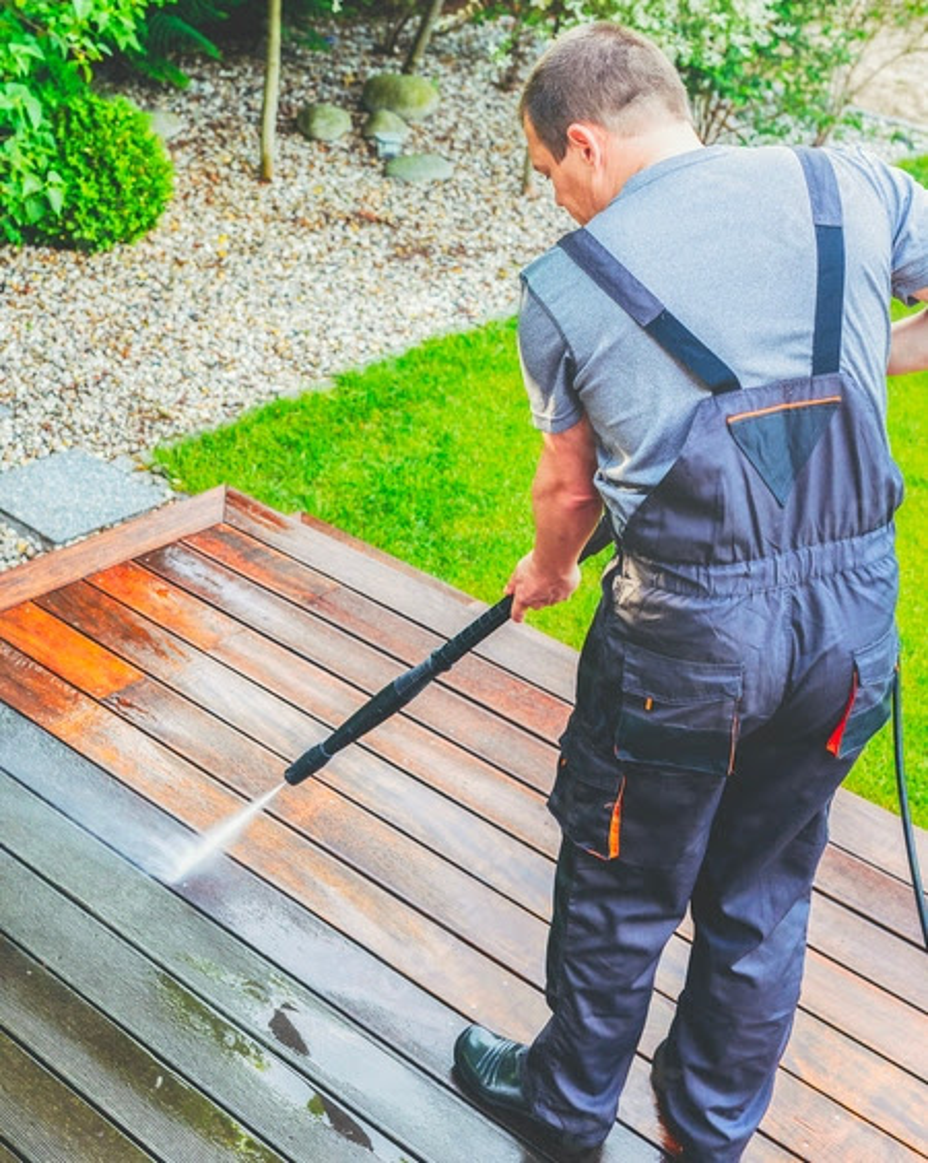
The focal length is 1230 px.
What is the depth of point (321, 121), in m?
6.973
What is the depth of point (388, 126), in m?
7.047
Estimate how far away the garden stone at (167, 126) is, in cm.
669.9
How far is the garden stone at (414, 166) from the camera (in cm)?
677.7
